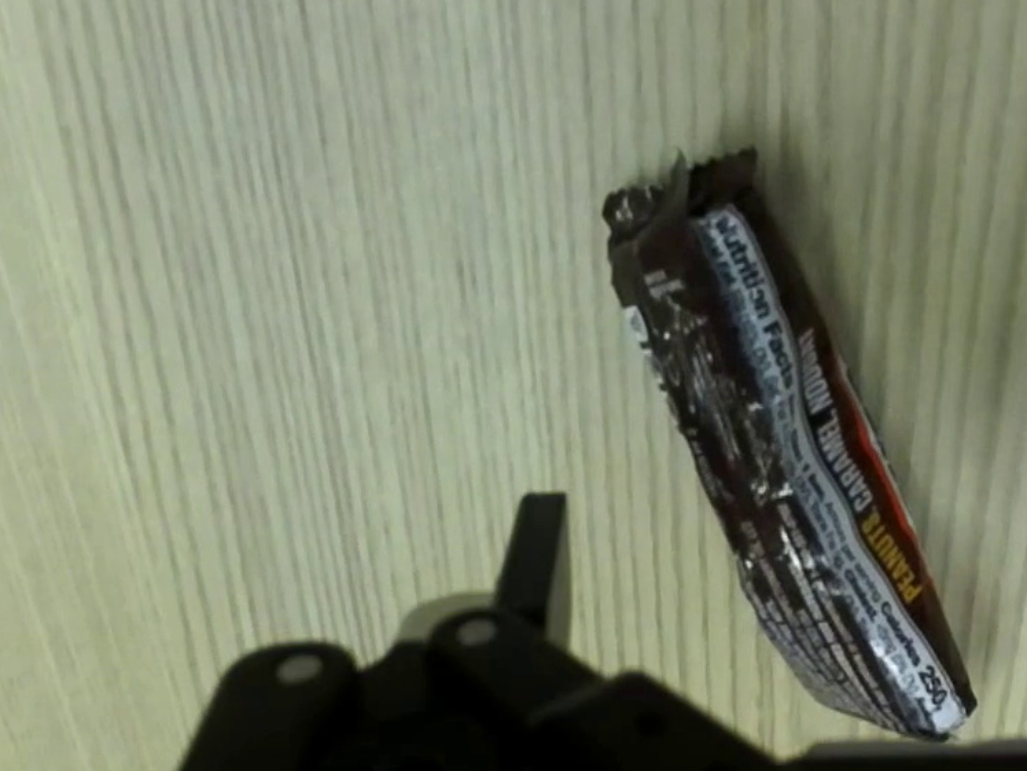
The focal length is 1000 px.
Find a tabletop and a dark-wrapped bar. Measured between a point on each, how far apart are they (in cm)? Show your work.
Tabletop: at (243, 275), depth ≈ 21.9 cm
Dark-wrapped bar: at (780, 454), depth ≈ 18.2 cm
Gap in the image plane ≈ 11.9 cm
Depth gap = 21.9 - 18.2 = 3.7 cm
Straight-line distance = √(gap in the image plane² + depth gap²) = √(11.9² + 3.7²) = 12.5 cm
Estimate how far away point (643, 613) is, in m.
0.23
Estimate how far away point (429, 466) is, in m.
0.23
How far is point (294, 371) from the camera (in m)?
0.23
